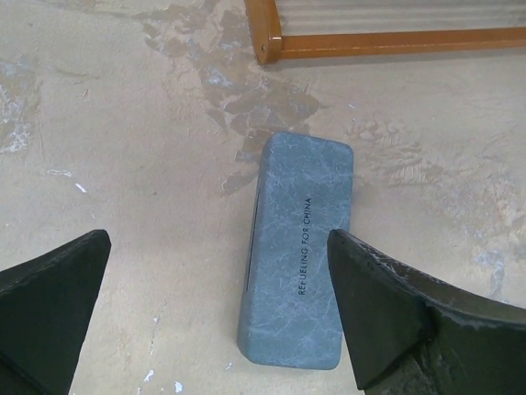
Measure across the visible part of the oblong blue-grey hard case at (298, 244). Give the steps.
True size ~ 15.7 cm
Edge pixels: (286, 365), (310, 137)
Apparent size = sqrt((310 - 286)**2 + (365 - 137)**2) = 229 px
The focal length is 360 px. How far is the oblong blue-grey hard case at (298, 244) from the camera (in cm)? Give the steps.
Distance from the camera = focal length * true size / apparent size = 360 * 15.7 / 229 = 24.7 cm
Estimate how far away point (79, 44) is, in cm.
28.4
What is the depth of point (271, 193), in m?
0.251
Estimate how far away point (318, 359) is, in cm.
23.3
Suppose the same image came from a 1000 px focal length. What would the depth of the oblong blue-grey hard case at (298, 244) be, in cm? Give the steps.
Distance from the camera = focal length * true size / apparent size = 1000 * 15.7 / 229 = 68.6 cm
